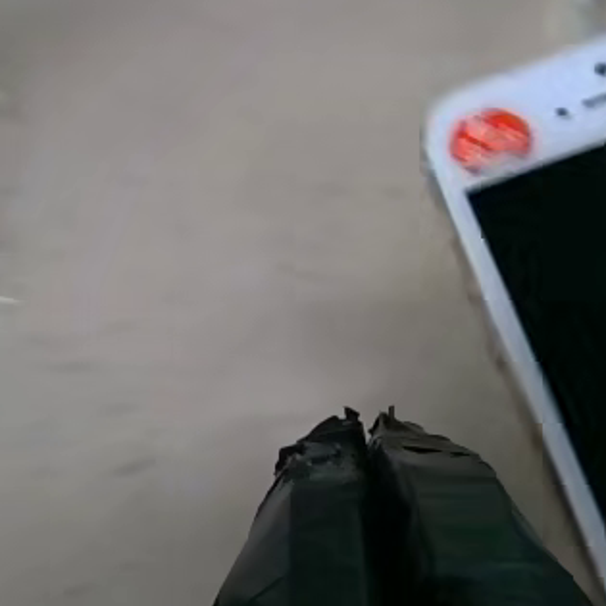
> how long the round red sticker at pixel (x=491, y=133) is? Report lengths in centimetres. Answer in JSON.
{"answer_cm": 1.2}
